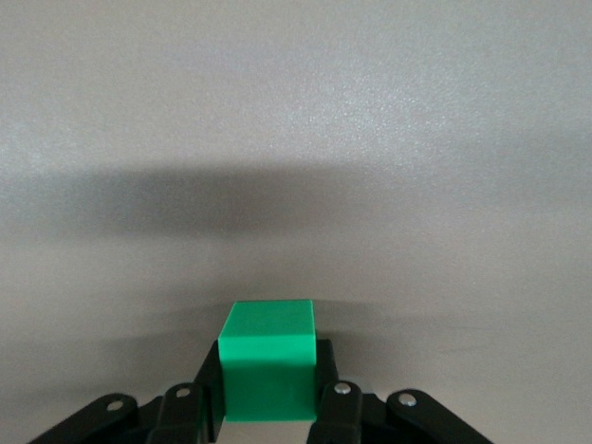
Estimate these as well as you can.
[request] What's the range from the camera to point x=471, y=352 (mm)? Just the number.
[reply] 161
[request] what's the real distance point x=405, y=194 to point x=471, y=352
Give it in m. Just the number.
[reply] 0.078
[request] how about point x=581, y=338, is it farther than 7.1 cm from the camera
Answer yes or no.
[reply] Yes.
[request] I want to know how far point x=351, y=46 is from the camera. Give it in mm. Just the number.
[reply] 139
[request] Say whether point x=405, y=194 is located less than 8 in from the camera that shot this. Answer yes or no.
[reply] Yes.
